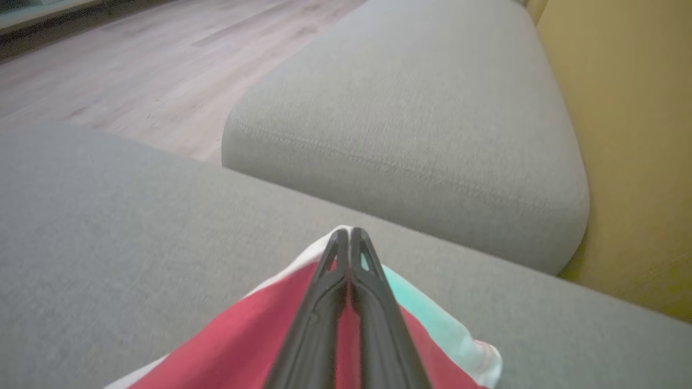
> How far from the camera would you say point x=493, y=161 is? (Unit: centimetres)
approx. 33.7cm
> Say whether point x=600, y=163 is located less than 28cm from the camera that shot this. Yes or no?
no
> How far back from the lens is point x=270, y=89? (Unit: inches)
approx. 16.6in
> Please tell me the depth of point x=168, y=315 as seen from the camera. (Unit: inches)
approx. 6.6in
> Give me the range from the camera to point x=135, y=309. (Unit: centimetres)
approx. 16.9cm
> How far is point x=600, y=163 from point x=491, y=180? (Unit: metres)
approx. 0.196m
